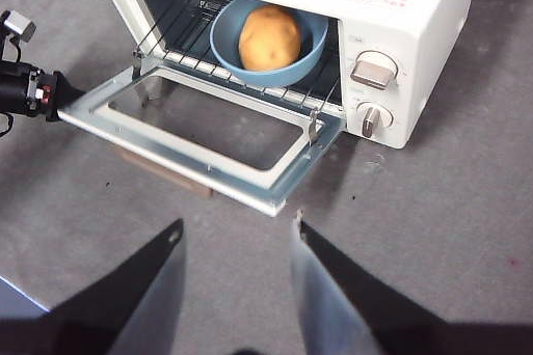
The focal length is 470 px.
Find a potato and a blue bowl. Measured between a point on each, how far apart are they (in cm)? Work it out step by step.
Potato: pixel (270, 37), depth ≈ 46.9 cm
Blue bowl: pixel (305, 64), depth ≈ 45.5 cm
Difference across the image ≈ 4.4 cm
Depth difference = 46.9 - 45.5 = 1.4 cm
Total distance = √(difference across the image² + depth difference²) = √(4.4² + 1.4²) = 4.6 cm
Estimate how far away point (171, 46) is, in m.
0.61
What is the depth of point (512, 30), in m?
0.59
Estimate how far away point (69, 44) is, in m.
0.76
